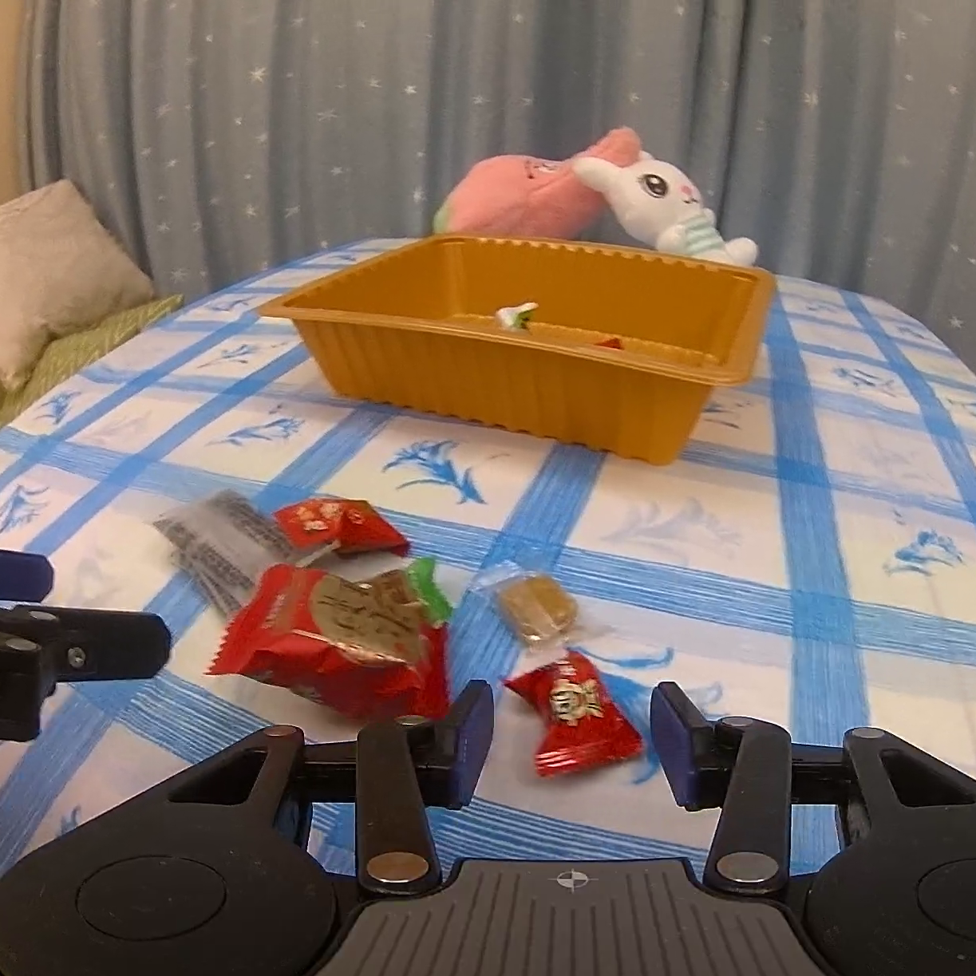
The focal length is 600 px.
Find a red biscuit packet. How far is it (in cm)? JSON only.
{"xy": [588, 732], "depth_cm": 15.1}
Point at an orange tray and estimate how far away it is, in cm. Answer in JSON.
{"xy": [402, 329], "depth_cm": 27.2}
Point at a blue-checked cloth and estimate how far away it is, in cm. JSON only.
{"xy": [859, 545], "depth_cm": 24.7}
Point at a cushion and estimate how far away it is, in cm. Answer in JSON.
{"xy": [87, 344], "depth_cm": 69.5}
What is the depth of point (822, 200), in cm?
64.9
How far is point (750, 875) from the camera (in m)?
0.06
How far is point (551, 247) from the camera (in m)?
0.40
